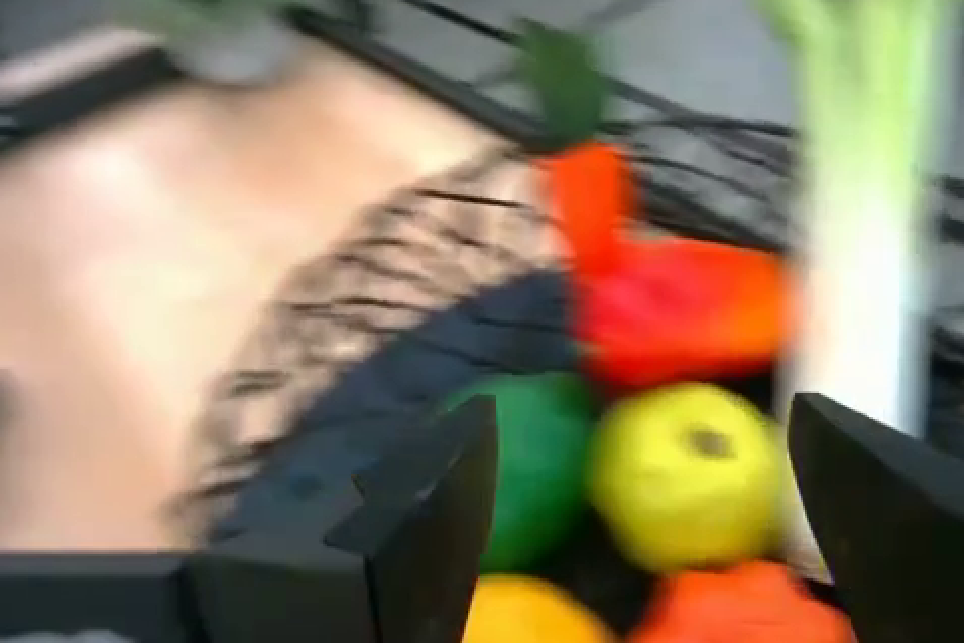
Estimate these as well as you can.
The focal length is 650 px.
The forward offset of the leek from the gripper's fingertips along the gripper's pointing direction is 6.8 inches.
To bring the tool in line with the leek, nudge it right.
